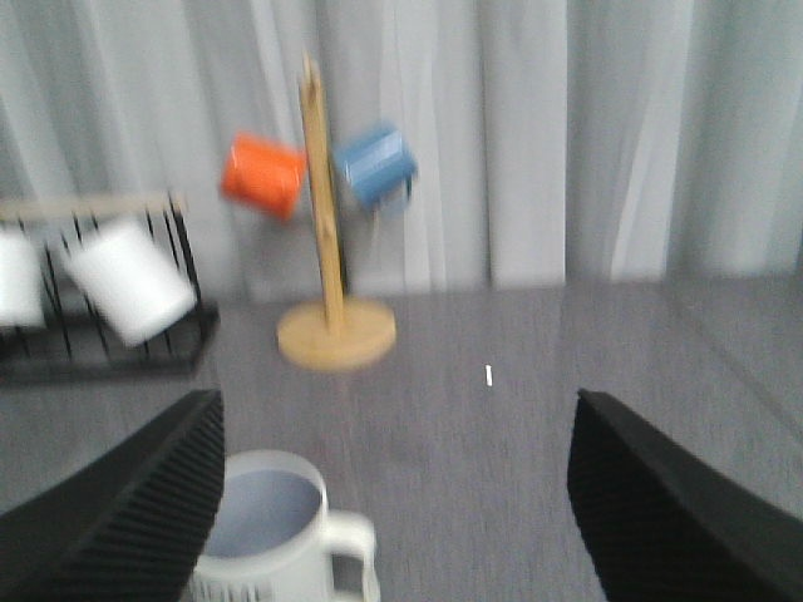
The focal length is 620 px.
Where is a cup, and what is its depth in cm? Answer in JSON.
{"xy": [138, 289], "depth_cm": 59.1}
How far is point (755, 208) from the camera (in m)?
0.745
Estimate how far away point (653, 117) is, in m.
0.687
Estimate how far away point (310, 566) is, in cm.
33.0
